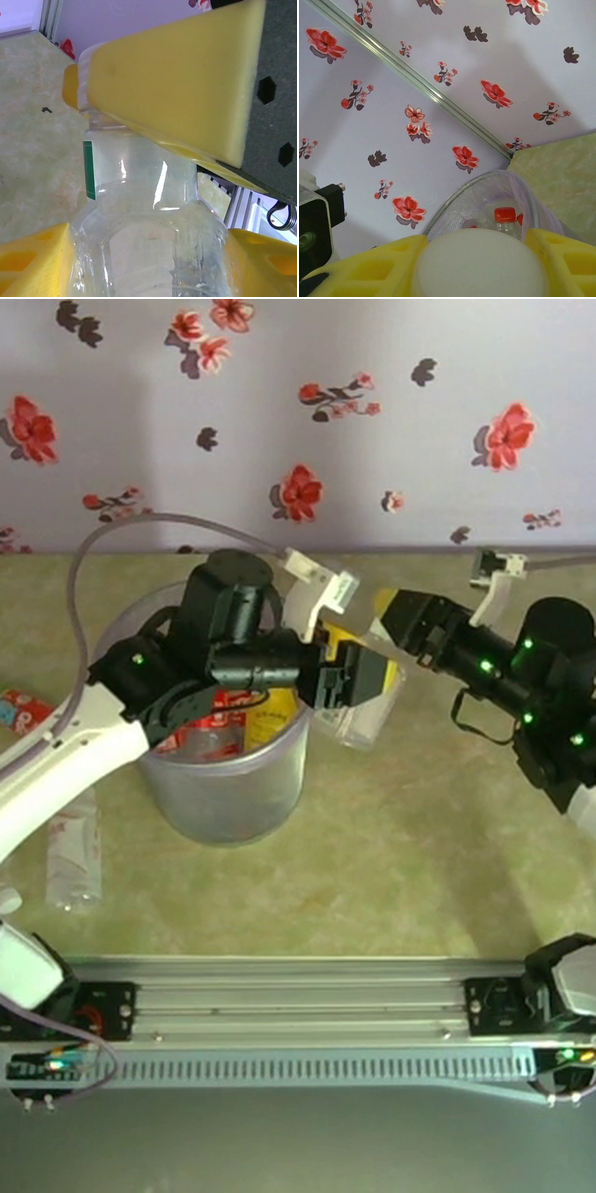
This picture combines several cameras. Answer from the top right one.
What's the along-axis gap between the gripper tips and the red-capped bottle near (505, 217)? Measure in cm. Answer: 19.9 centimetres
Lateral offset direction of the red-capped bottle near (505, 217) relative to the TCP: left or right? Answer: right
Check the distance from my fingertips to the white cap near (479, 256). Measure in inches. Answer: 0.8 inches
